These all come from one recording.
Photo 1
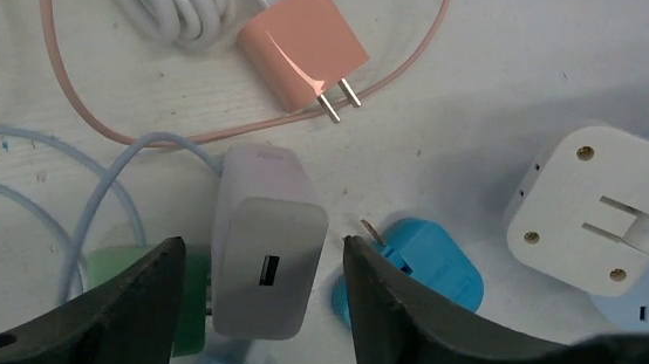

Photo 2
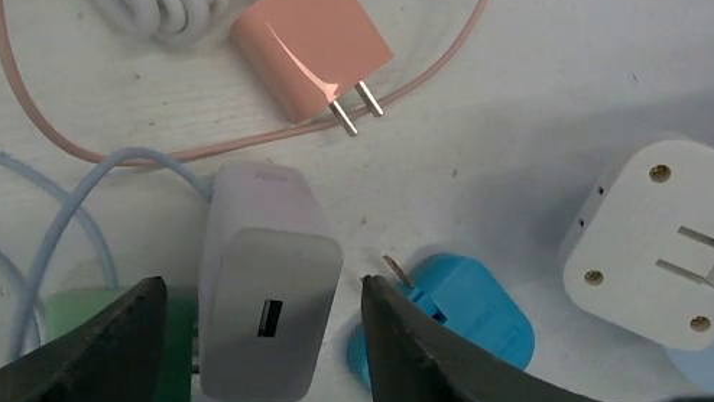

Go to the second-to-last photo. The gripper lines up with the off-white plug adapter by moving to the right.
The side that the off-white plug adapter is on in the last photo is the right.
